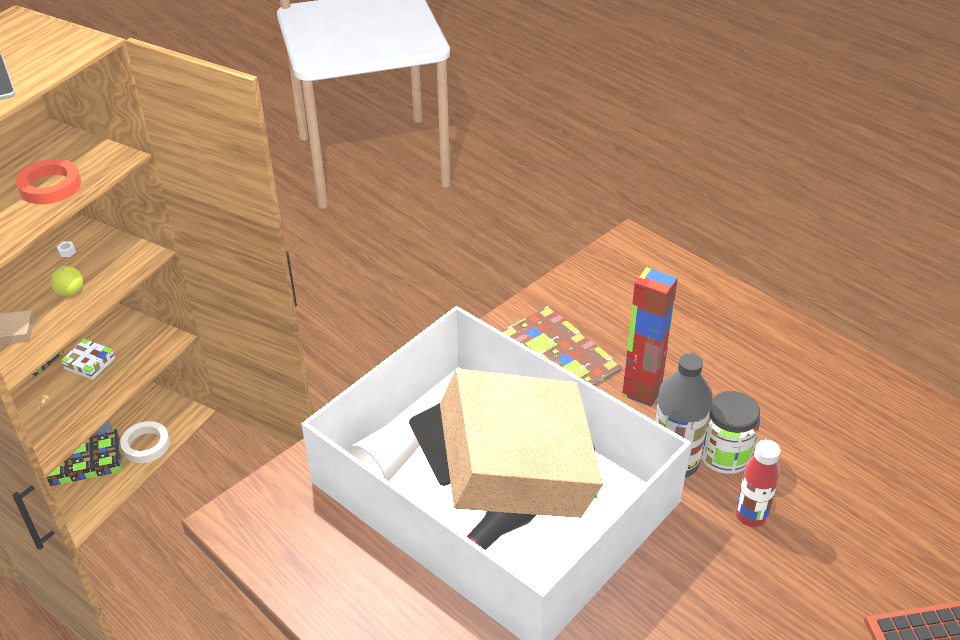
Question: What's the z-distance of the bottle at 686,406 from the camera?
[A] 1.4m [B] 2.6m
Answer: [A]

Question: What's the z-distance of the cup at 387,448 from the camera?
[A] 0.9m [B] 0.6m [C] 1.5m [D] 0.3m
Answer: [C]

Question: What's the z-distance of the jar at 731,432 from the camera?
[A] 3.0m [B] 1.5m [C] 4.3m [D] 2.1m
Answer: [B]

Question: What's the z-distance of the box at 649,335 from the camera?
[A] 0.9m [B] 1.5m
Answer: [B]

